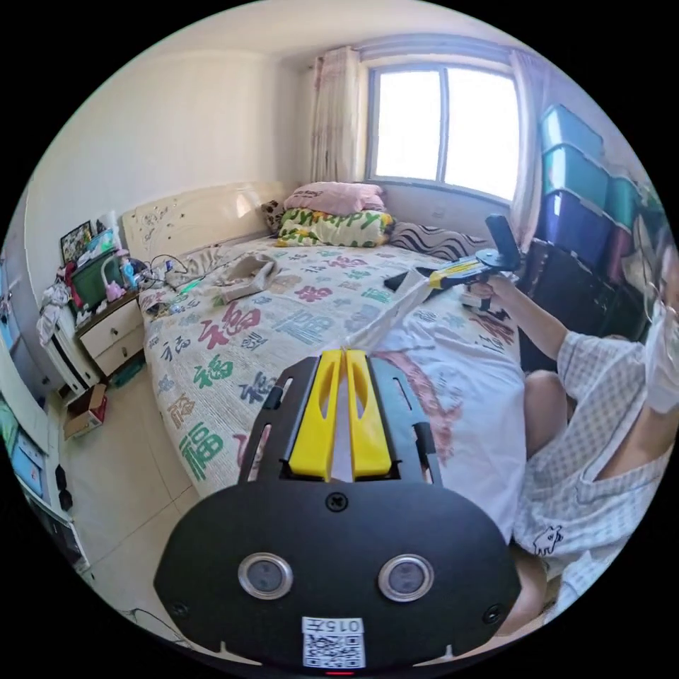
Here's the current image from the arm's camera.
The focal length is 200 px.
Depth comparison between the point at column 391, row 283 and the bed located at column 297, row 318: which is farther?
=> the point at column 391, row 283
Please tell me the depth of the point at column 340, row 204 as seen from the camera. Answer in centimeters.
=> ~137.3 cm
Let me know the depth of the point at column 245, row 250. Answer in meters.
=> ~1.359 m
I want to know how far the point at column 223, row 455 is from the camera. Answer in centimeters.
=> ~28.8 cm
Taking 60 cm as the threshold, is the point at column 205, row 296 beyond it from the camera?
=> yes
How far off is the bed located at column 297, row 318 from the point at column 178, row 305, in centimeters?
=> ~63.0 cm
